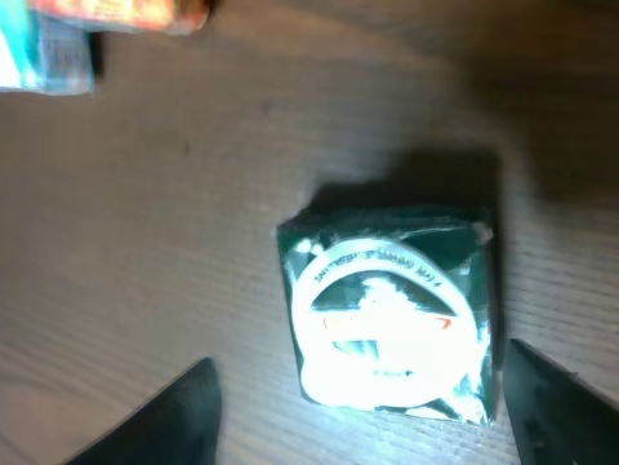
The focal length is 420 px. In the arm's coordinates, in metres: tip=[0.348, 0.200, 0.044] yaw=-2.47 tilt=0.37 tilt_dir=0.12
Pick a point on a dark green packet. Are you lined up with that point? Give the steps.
Dark green packet: pixel (390, 278)
Spot straight below the gripper: (378, 329)
Offset right in the image ≈ 0.004 m
Offset up in the image ≈ 0.016 m
Image right, in the arm's axes = (cos(yaw), sin(yaw)) = (cos(-2.47), sin(-2.47)) = (-0.783, -0.622)
Image up, in the arm's axes = (-sin(yaw), cos(yaw)) = (0.622, -0.783)
Move = offset right × image right + offset up × image up = 0.004 × (-0.783, -0.622) + 0.016 × (0.622, -0.783) = (0.007, -0.015) m
New position = tip + move = (0.348, 0.200) + (0.007, -0.015) = (0.355, 0.185) m
Distance to move = √(0.007² + (-0.015)²) = 0.017 m
Lined up (within 0.02 m)? 0.017 < 0.02, so yes
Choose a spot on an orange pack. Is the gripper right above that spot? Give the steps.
Orange pack: pixel (160, 18)
Spot straight below the gripper: (378, 329)
Offset right in the image ≈ -0.066 m
Offset up in the image ≈ 0.087 m
Image right, in the arm's axes = (cos(yaw), sin(yaw)) = (cos(-2.47), sin(-2.47)) = (-0.783, -0.622)
Image up, in the arm's axes = (-sin(yaw), cos(yaw)) = (0.622, -0.783)
Move = offset right × image right + offset up × image up = -0.066 × (-0.783, -0.622) + 0.087 × (0.622, -0.783) = (0.106, -0.027) m
New position = tip + move = (0.348, 0.200) + (0.106, -0.027) = (0.454, 0.173) m
Distance to move = √(0.106² + (-0.027)²) = 0.109 m
Lined up (within 0.02 m)? 0.109 ≥ 0.02, so no
